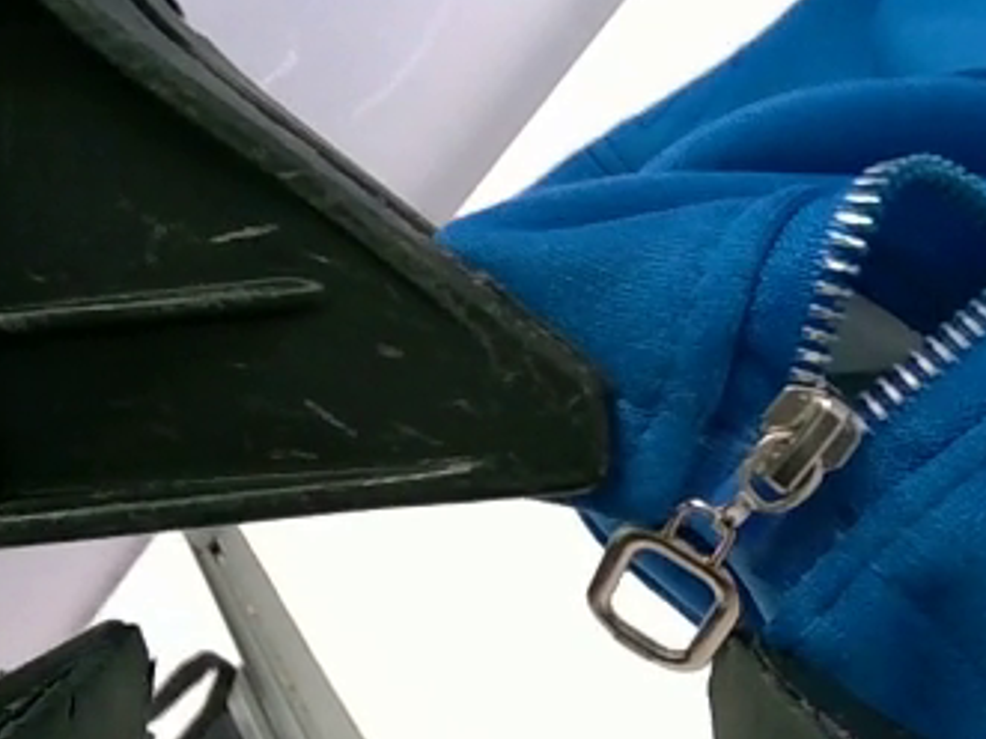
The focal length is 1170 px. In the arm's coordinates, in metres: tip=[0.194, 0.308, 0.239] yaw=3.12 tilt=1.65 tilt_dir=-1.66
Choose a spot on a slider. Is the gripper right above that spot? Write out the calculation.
Slider: at (802, 430)
Going straight down, the gripper lands at: (428, 654)
Gap right in the image ≈ 0.055 m
Gap up in the image ≈ -0.001 m
Image right, in the arm's axes = (cos(yaw), sin(yaw)) = (cos(3.12), sin(3.12)) = (-1.000, 0.022)
Image up, in the arm's axes = (-sin(yaw), cos(yaw)) = (-0.022, -1.000)
Move = gap right × image right + gap up × image up = 0.055 × (-1.000, 0.022) + (-0.001) × (-0.022, -1.000) = (-0.055, 0.002) m
Target = tip + move = (0.194, 0.308) + (-0.055, 0.002) = (0.139, 0.310) m
Distance to move = √((-0.055)² + 0.002²) = 0.055 m
Lined up (within 0.02 m)? 0.055 ≥ 0.02, so no
